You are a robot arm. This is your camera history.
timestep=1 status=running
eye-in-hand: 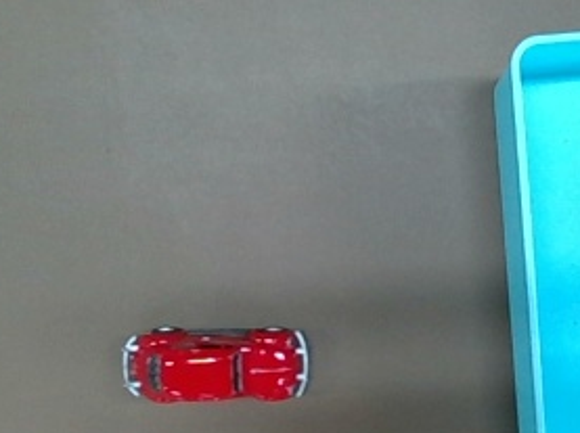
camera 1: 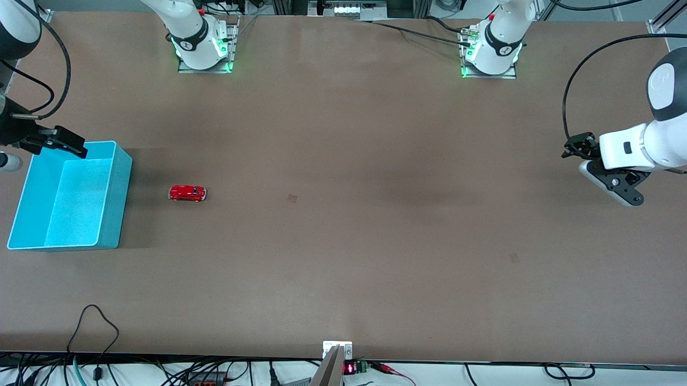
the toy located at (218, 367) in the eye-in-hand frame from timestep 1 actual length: 11.4 cm
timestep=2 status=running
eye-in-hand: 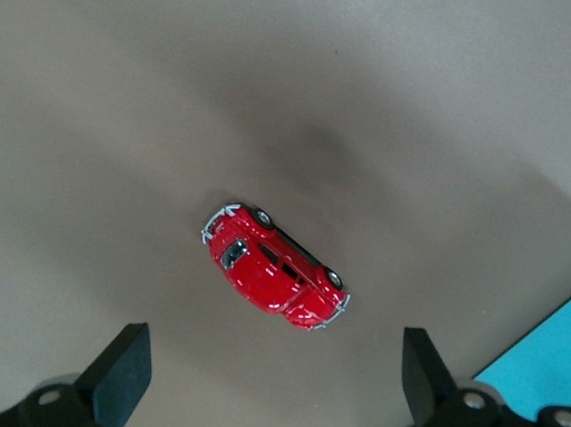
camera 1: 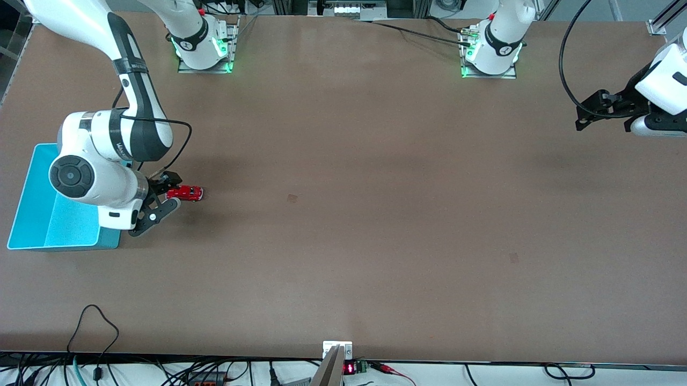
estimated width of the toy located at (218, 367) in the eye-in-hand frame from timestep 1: 4.4 cm
